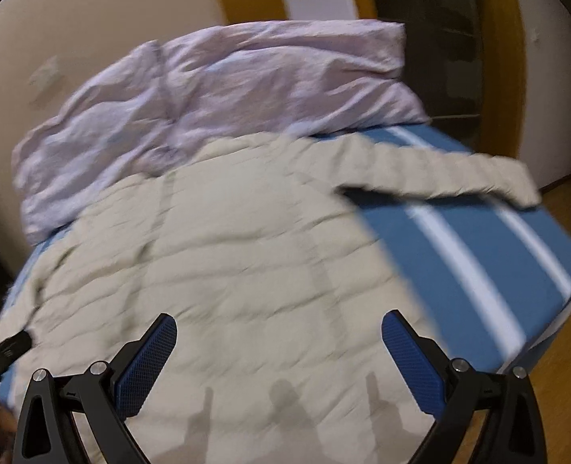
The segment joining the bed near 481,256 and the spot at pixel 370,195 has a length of 16.4 centimetres.
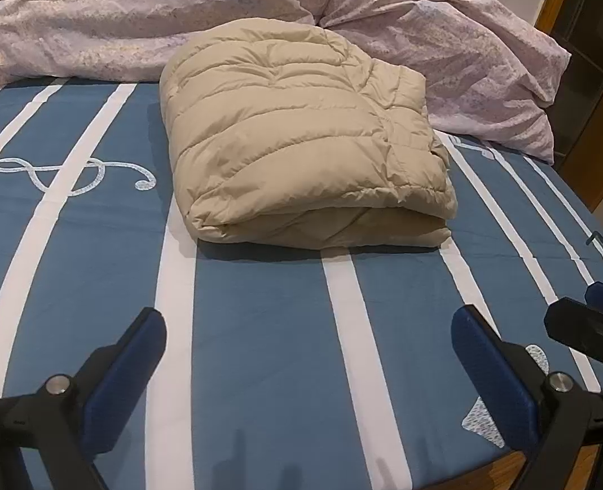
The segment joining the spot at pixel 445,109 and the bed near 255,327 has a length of 52.6 centimetres.
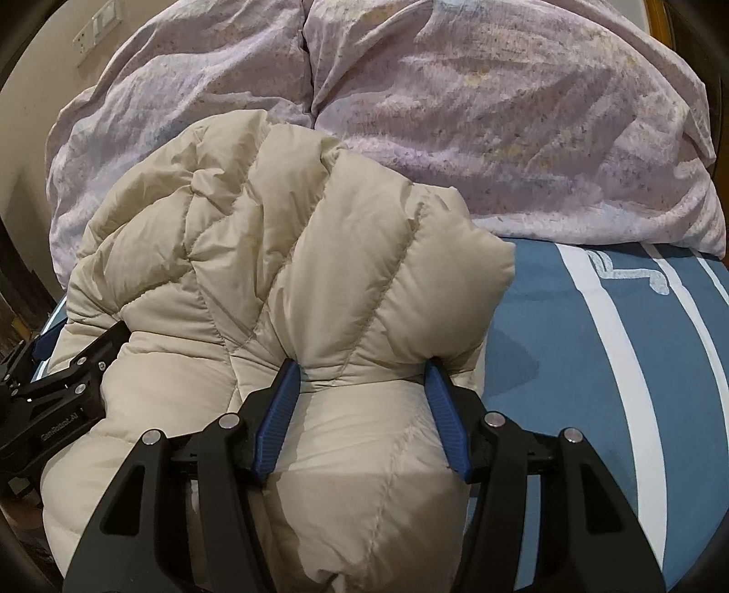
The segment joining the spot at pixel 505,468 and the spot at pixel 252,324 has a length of 10.1 centimetres.
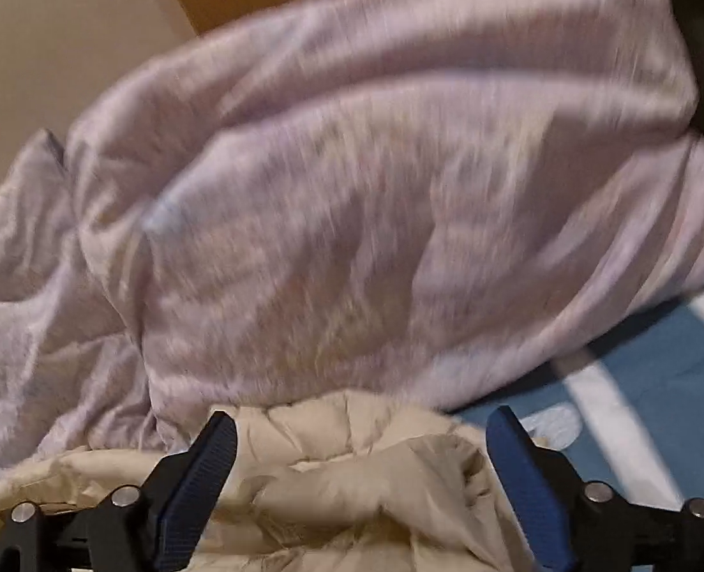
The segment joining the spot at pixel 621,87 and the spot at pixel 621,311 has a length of 16.2 centimetres.
